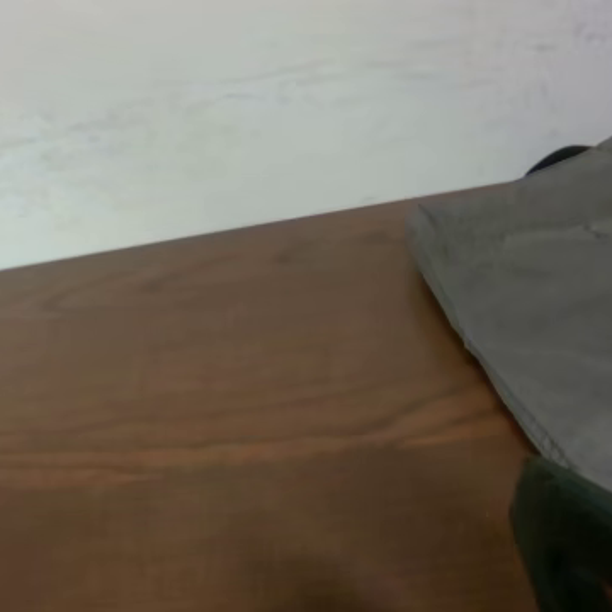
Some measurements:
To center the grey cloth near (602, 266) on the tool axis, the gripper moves 24 cm right and 6 cm down.
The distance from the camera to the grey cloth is 36 cm.
